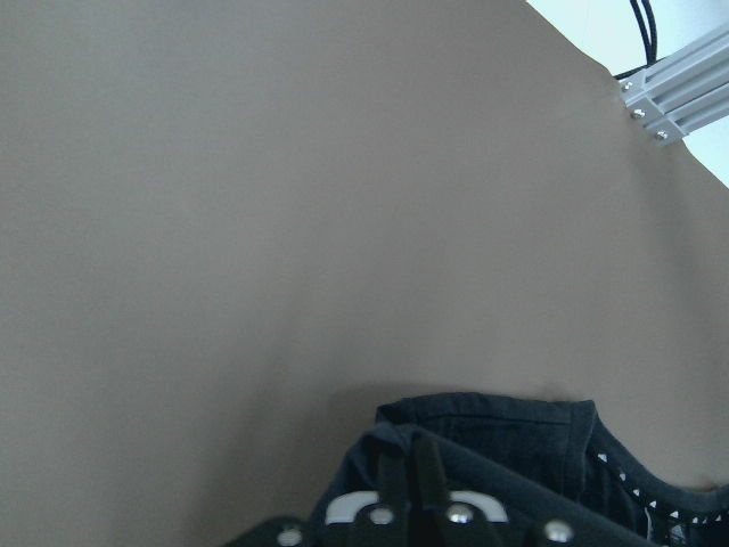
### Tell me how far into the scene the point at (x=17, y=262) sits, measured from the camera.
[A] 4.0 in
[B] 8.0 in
B

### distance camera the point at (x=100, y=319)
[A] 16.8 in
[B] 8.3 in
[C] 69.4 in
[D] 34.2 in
B

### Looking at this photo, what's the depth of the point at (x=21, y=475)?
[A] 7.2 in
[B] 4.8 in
A

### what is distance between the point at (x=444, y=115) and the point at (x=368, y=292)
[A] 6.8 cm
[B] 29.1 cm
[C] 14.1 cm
C

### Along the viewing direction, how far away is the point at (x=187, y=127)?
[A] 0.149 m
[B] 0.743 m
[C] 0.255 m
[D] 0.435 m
C

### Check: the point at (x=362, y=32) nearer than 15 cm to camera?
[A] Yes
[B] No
B

